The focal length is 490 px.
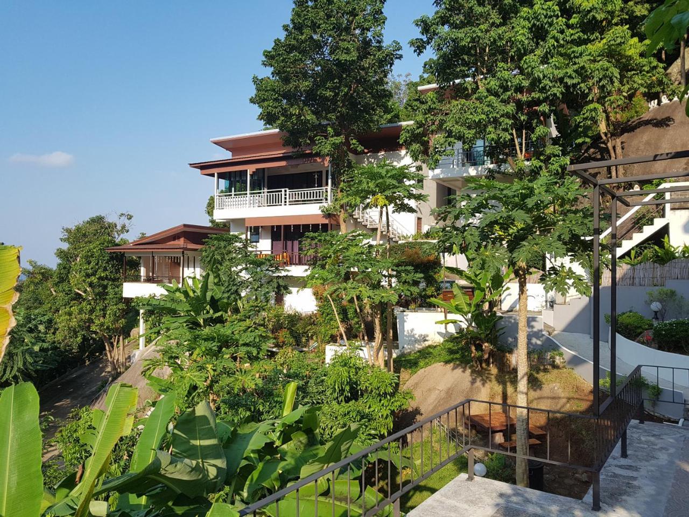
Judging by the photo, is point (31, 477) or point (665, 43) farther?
point (31, 477)

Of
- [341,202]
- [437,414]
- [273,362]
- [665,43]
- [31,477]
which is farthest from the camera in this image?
[341,202]

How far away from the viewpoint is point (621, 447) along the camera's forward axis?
666cm

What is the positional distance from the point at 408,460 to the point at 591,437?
3943 mm

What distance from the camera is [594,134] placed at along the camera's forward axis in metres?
19.9

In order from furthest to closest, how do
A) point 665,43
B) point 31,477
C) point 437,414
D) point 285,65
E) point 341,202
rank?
point 285,65, point 341,202, point 437,414, point 31,477, point 665,43

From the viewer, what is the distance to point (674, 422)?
32.5 feet

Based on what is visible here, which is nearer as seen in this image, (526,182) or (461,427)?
(526,182)

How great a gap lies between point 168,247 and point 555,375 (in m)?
19.3

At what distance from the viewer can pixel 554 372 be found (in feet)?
40.8

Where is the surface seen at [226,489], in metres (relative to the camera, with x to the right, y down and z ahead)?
(-1.56, 3.07, 6.50)

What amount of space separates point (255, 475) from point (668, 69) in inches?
1062

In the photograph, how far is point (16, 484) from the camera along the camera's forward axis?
2.56m

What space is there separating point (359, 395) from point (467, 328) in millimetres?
4019

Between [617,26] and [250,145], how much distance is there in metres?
18.0

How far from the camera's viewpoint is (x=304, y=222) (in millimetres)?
22312

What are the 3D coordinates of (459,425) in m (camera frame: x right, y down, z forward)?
(2.85, 4.14, 12.12)

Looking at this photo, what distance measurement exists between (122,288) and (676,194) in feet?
85.6

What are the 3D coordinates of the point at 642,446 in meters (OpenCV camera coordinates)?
(4.35, 2.74, 7.13)

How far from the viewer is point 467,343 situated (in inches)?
579

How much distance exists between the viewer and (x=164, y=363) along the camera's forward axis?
10.7 metres

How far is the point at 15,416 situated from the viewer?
267 cm

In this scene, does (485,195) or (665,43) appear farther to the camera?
(485,195)
